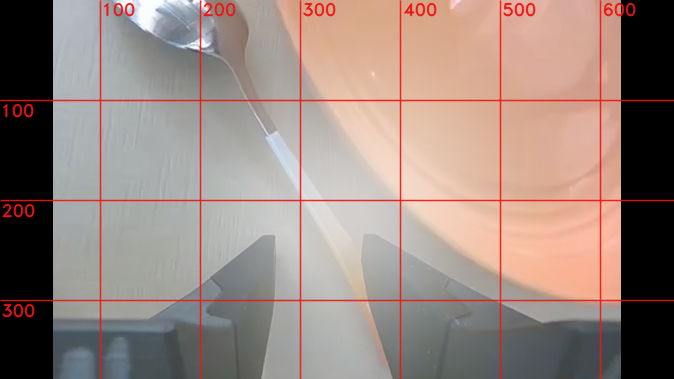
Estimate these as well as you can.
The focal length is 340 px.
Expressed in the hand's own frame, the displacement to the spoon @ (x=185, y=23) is 0.041 meters to the left, 0.068 meters up and 0.014 meters forward.
